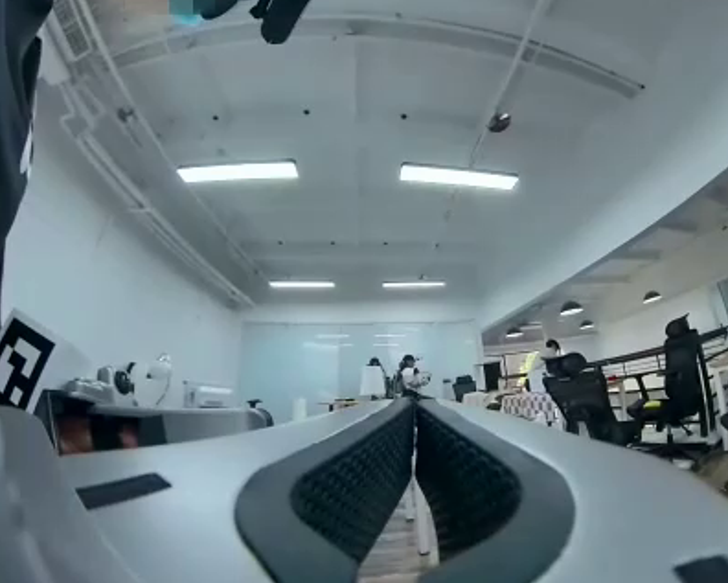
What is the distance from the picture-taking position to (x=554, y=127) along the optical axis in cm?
238.9

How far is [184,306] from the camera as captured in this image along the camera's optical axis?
4.415m

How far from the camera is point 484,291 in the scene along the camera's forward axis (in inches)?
232.59

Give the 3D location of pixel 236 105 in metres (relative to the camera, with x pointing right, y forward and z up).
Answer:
(-1.432, 2.506, 1.901)

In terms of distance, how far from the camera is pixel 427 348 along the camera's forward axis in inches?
235.64

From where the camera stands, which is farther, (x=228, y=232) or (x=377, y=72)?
(x=228, y=232)

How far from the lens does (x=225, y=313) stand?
565.2 cm

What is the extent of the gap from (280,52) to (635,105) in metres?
3.594

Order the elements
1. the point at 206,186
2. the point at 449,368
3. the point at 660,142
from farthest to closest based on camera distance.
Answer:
the point at 449,368 > the point at 206,186 > the point at 660,142

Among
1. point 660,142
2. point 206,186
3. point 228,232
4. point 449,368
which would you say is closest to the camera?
point 660,142

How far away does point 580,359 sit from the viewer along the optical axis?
147.2cm

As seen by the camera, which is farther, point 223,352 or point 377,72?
point 223,352

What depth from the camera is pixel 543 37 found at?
1.405m

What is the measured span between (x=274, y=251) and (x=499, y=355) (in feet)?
18.731

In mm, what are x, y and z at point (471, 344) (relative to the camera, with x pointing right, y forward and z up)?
(2397, 5967, -1256)

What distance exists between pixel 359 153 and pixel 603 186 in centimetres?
301.0

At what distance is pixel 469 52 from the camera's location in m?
1.682

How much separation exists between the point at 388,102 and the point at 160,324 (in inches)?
169.05

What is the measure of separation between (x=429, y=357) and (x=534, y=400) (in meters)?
3.560

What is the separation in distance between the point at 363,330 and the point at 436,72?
16.524 feet

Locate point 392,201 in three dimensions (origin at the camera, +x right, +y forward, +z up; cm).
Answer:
(40.9, 404.5, 136.3)

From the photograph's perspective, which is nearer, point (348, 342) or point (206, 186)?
point (206, 186)

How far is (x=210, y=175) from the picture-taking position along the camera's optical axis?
7.905 ft
